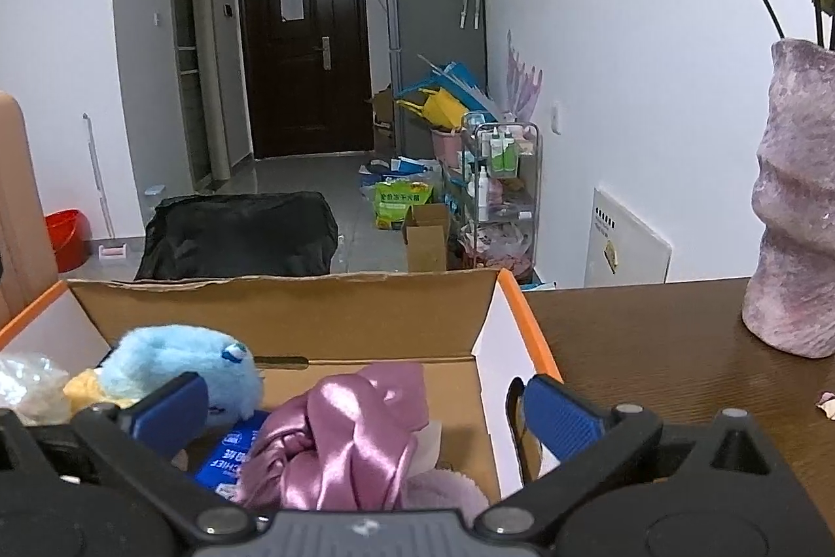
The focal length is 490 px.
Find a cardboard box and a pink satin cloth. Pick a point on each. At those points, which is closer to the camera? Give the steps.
Cardboard box: pixel (426, 229), depth ≈ 195.6 cm
Pink satin cloth: pixel (339, 447), depth ≈ 14.2 cm
Compare the depths: 14.2 < 195.6
Closer: pink satin cloth
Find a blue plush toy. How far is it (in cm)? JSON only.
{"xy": [146, 358], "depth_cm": 21.3}
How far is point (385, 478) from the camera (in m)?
0.131
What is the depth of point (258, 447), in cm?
15.9
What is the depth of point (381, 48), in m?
4.194
